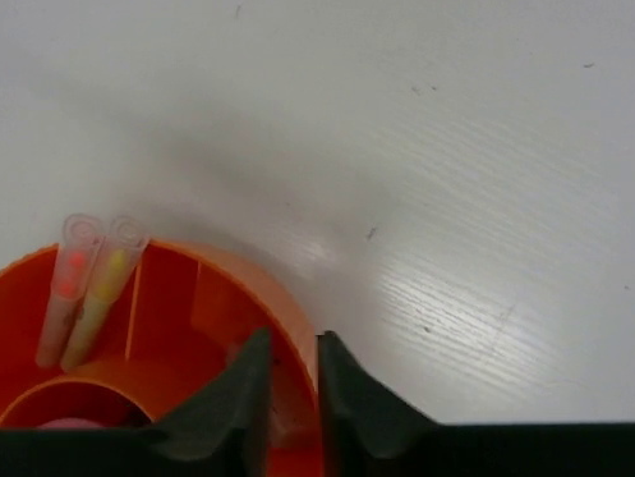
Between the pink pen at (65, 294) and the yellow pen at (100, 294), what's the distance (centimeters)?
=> 1.3
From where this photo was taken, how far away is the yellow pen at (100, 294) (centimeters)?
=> 17.8
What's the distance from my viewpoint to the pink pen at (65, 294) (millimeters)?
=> 179
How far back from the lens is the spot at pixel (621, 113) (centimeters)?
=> 25.4
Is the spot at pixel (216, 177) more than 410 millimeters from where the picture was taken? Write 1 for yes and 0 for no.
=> 0
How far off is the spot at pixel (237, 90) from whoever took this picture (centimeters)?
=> 26.6
